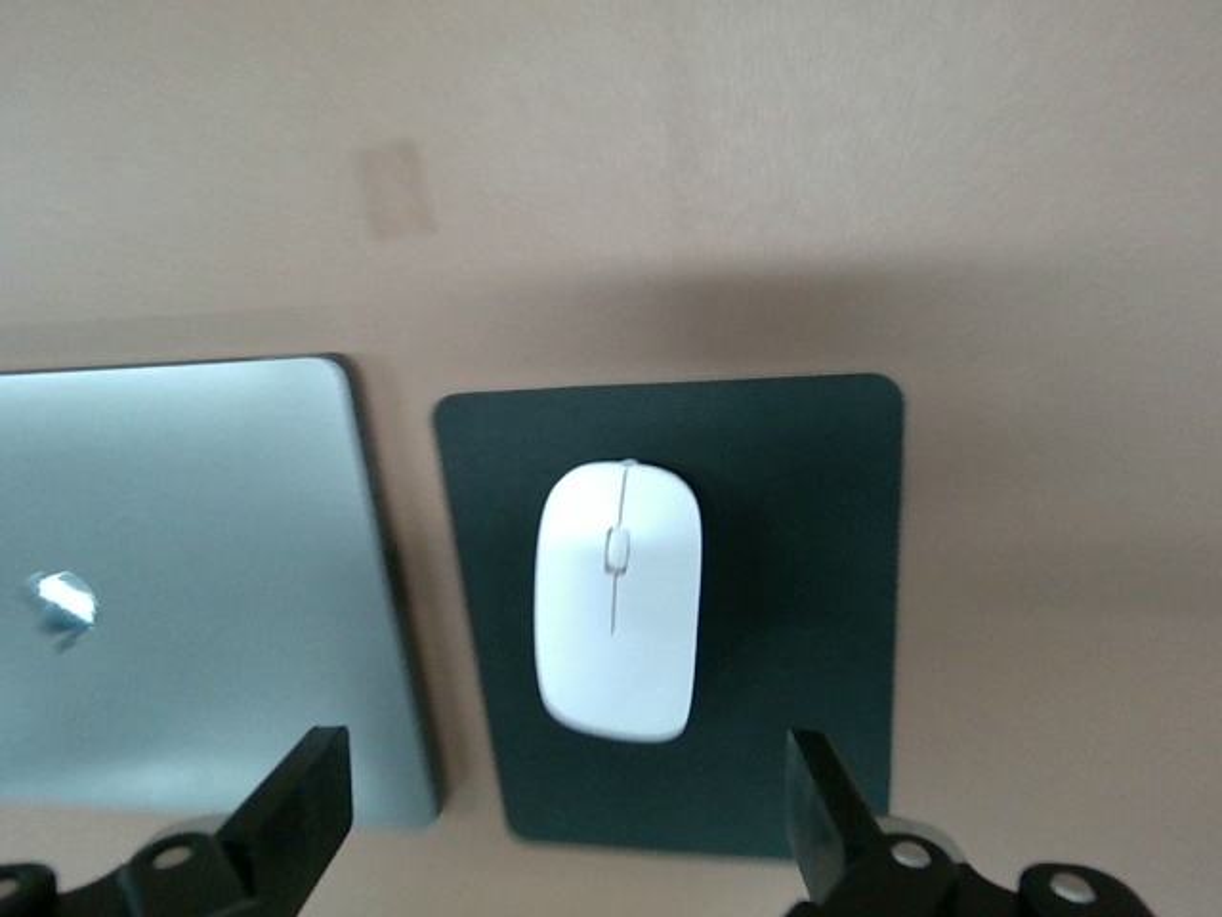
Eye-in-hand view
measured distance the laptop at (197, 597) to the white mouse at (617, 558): 18 centimeters.
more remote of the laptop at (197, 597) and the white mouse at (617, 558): The laptop.
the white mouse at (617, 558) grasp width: 6 centimeters.
